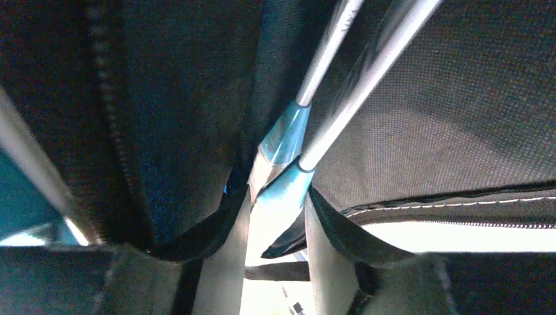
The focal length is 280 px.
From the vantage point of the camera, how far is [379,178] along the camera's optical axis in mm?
192

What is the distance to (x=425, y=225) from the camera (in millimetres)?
174

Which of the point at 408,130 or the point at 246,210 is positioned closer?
the point at 246,210

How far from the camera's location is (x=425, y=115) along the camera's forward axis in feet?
0.441

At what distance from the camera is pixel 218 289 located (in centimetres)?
6.4

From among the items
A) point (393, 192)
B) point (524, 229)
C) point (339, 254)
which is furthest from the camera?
point (393, 192)

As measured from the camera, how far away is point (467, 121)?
0.386 ft

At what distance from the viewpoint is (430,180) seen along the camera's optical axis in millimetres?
152

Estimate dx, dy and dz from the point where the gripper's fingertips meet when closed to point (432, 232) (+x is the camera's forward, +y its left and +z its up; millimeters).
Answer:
(22, -94, -29)

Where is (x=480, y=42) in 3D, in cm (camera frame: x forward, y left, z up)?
(9.9, -7.1, 4.0)

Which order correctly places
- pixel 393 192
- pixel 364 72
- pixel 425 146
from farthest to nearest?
1. pixel 393 192
2. pixel 425 146
3. pixel 364 72

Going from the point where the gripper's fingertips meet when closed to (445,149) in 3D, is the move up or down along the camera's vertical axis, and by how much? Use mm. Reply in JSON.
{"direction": "up", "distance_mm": 21}

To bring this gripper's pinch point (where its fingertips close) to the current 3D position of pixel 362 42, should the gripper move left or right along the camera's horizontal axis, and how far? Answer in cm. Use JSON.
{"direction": "right", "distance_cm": 4.0}

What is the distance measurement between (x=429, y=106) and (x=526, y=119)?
38mm

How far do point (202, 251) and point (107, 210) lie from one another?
1.19 inches

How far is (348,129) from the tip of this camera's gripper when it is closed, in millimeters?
77

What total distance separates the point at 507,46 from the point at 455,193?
7.5 cm

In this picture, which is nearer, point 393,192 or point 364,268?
point 364,268

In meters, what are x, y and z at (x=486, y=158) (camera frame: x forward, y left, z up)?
(0.118, -0.087, 0.000)

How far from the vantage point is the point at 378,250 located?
6.9cm

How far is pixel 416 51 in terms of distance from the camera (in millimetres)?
122

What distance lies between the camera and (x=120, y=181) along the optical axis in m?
0.076

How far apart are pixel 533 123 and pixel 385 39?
0.206ft

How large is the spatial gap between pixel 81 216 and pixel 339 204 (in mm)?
227

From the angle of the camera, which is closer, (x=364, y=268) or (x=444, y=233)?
(x=364, y=268)

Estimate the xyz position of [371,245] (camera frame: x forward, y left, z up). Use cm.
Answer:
(7.4, -2.4, -2.3)
